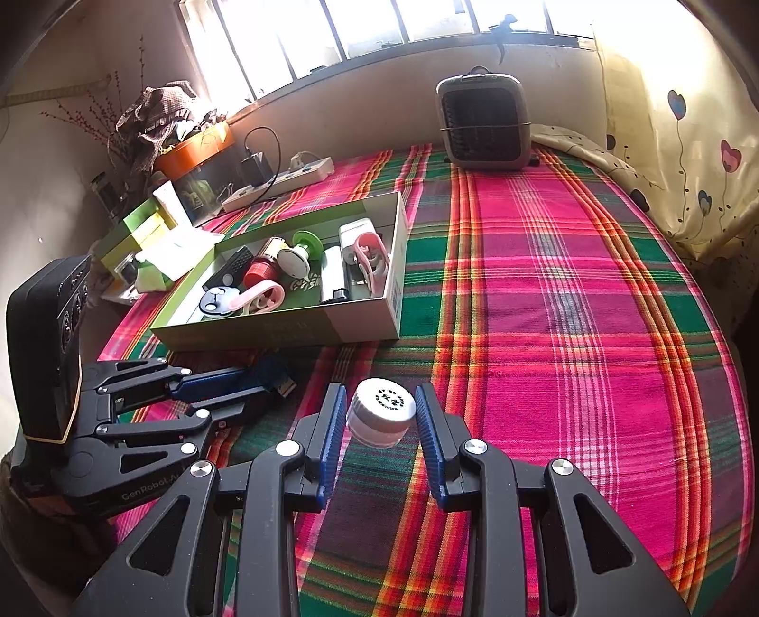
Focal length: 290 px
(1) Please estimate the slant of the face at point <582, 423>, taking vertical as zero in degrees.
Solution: 90
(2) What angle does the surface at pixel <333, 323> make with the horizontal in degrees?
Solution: 88
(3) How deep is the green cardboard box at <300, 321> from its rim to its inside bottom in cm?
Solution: 3
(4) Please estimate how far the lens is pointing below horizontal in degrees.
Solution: 42
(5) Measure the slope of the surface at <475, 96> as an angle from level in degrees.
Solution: 83
